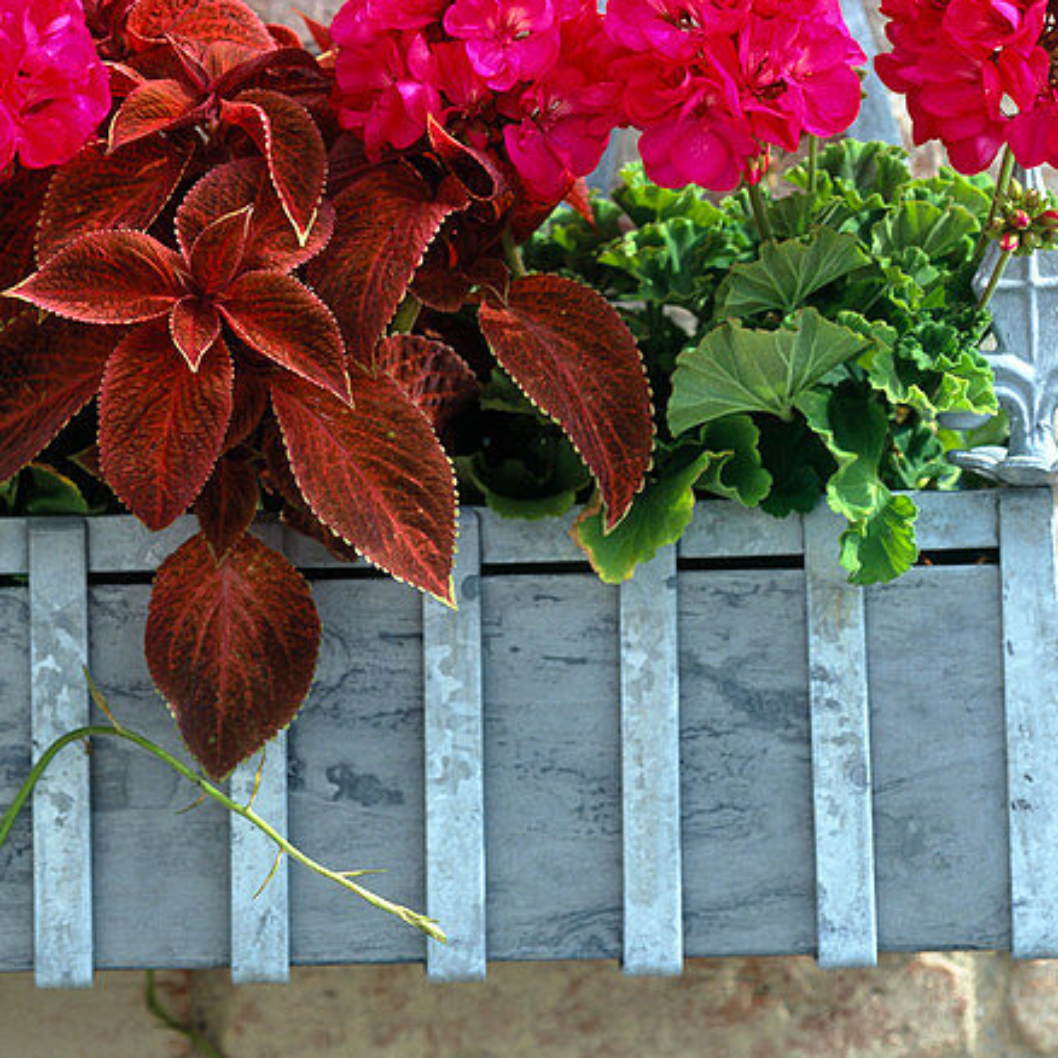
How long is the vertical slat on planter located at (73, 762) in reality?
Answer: Tip to tip, the vertical slat on planter located at (73, 762) measures about 13 cm.
